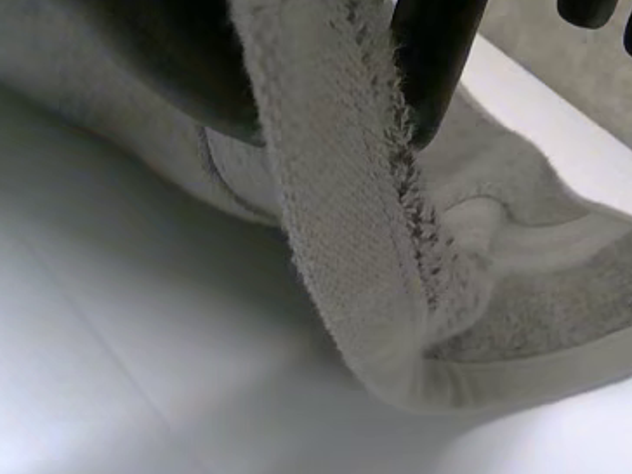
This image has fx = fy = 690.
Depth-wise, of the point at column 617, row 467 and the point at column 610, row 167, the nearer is the point at column 617, row 467.
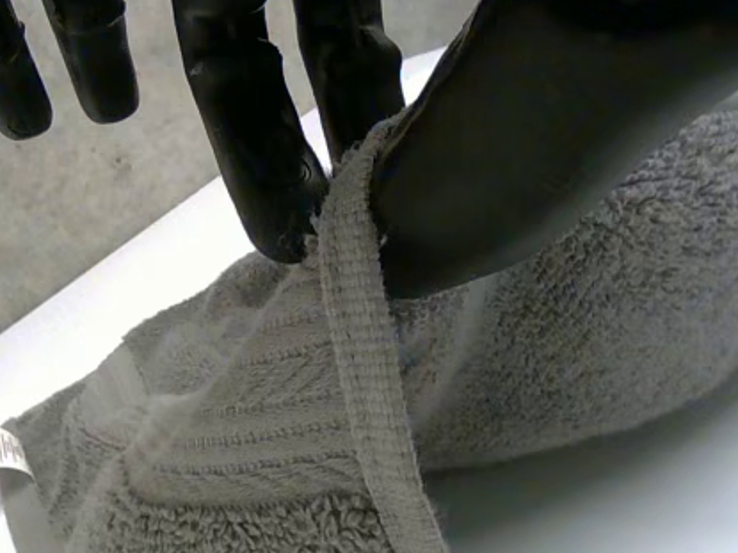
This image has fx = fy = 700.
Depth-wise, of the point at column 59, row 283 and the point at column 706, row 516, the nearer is the point at column 706, row 516.
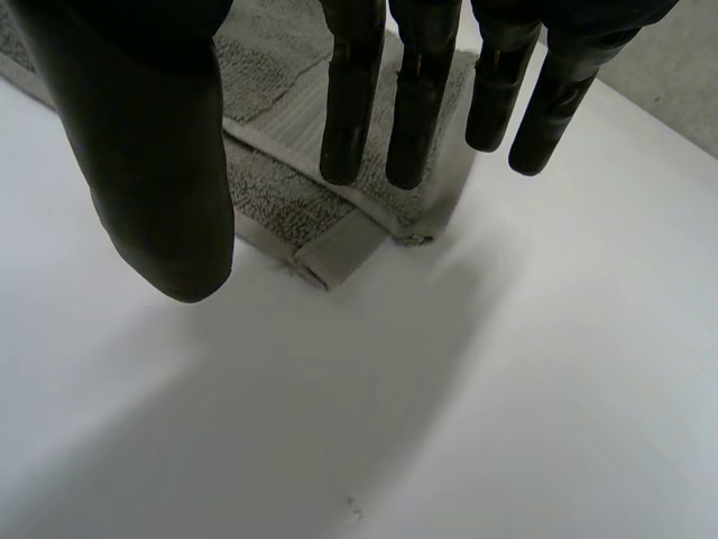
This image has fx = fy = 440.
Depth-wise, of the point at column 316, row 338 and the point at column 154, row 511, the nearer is the point at column 154, row 511.
